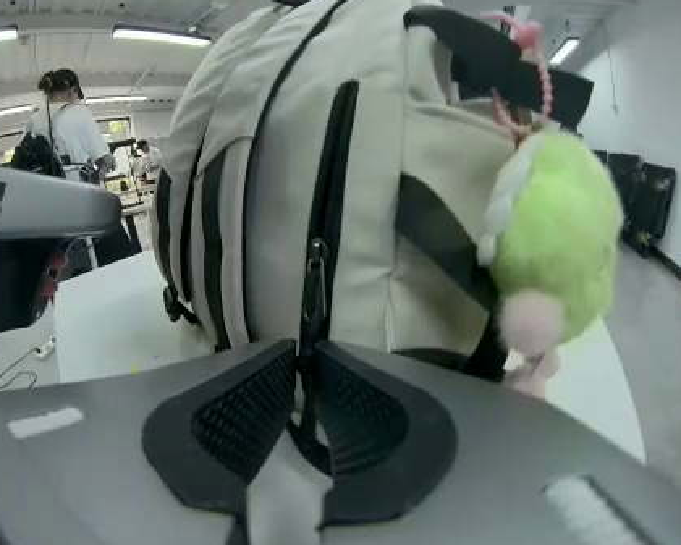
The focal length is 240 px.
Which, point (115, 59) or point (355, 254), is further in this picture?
point (115, 59)

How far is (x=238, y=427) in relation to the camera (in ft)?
0.23

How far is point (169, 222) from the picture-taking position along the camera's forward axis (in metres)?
0.18

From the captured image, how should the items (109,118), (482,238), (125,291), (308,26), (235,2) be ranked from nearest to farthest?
(482,238)
(308,26)
(125,291)
(235,2)
(109,118)

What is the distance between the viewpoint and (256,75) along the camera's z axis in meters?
0.12

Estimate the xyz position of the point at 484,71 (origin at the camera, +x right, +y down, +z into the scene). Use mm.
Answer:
(78, -97, 90)

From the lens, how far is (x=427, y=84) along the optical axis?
0.10 metres

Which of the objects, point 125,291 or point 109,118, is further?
point 109,118

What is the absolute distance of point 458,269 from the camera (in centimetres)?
9.3

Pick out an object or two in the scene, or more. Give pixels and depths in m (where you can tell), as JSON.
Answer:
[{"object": "lime-green plush toy", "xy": [555, 241]}, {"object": "backpack", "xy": [279, 135], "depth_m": 0.117}]

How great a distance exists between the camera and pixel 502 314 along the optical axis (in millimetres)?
85

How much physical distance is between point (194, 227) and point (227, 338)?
0.08 m

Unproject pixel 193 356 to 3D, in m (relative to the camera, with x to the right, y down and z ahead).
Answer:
(-0.143, 0.090, 0.218)

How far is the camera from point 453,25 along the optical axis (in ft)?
0.27

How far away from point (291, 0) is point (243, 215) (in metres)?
0.28

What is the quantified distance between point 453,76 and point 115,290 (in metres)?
0.52

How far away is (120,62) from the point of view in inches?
70.46

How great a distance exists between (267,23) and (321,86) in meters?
0.19
